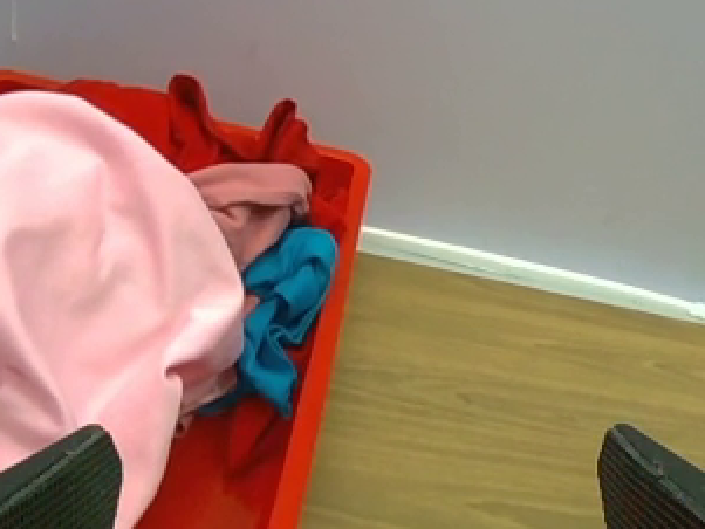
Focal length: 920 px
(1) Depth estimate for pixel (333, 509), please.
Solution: 537mm
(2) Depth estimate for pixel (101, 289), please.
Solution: 466mm
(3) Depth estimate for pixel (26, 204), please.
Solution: 440mm
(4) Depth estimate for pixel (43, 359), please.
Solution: 424mm
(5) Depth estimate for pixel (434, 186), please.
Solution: 742mm
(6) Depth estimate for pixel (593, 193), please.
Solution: 731mm
